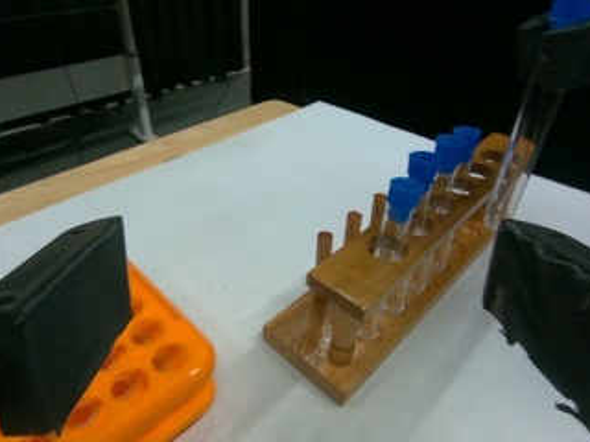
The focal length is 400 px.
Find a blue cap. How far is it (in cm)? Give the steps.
Position in the image: (406, 188)
Edges: (395, 219), (409, 179)
Span in the image = √((409 - 395)² + (219 - 179)²) = 42 px
Physical span ≈ 2.1 cm
Depth = focal length × physical span / span in the image = 400 × 2.1 / 42 = 20.0 cm
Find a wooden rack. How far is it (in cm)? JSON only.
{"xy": [354, 280], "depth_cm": 19.7}
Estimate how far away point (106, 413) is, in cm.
18.1
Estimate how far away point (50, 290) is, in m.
0.067
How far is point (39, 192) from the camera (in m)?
0.454
